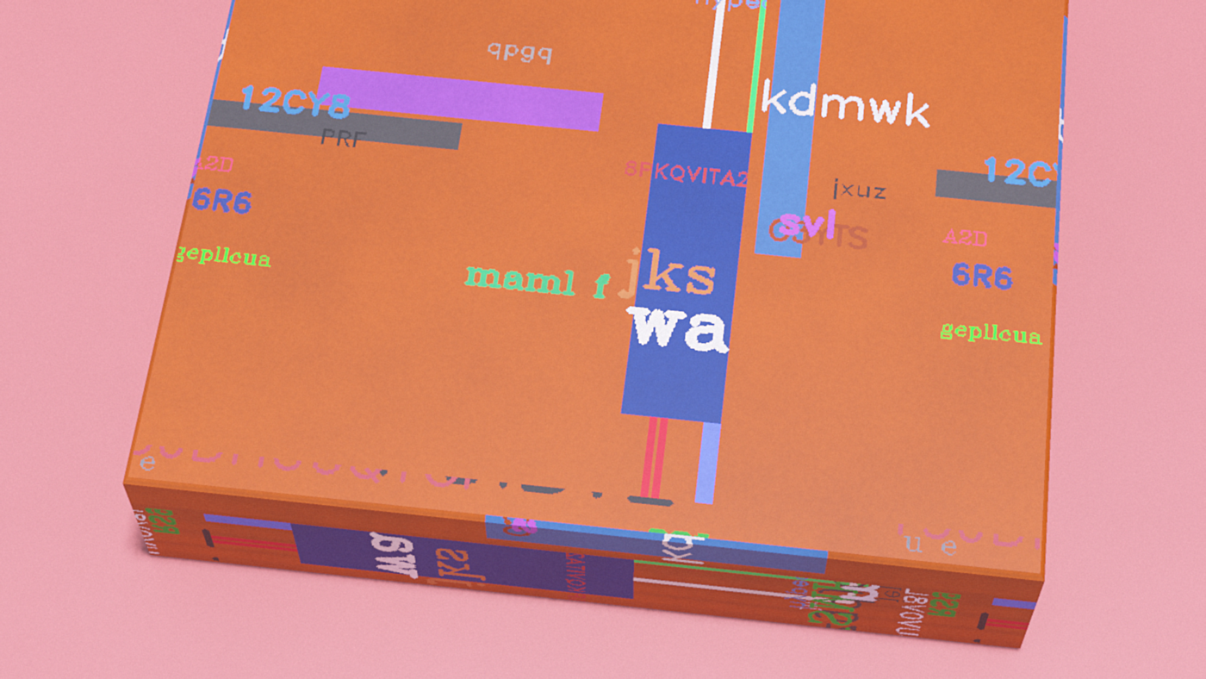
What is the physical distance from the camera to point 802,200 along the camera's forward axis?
40.9 cm

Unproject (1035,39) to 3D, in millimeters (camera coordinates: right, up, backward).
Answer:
(69, 48, -423)

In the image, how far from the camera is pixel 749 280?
0.402m

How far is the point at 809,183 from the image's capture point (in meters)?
0.410

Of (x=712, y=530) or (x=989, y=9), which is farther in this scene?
(x=989, y=9)

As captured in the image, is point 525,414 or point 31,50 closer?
point 525,414

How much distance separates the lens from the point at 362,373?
1.294 ft

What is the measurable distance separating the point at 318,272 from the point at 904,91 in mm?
97

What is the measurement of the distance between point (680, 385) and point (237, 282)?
7.0 centimetres

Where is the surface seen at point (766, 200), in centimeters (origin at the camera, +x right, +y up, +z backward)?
(2.5, 2.2, -40.9)

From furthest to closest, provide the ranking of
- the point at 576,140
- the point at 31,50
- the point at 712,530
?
the point at 31,50
the point at 576,140
the point at 712,530

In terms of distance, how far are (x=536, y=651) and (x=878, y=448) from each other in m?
0.062

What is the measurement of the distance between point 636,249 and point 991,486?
0.066 metres

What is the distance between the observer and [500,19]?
425 mm

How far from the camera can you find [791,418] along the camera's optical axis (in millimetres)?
391

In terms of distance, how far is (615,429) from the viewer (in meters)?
0.390

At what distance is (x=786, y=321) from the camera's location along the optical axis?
15.68 inches

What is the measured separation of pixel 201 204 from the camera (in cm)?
40.9

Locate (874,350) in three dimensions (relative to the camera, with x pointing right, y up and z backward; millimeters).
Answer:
(41, -2, -396)

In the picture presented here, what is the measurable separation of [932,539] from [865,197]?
58 mm

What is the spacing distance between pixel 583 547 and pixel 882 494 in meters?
0.045

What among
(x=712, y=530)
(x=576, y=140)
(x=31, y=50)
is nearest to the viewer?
(x=712, y=530)
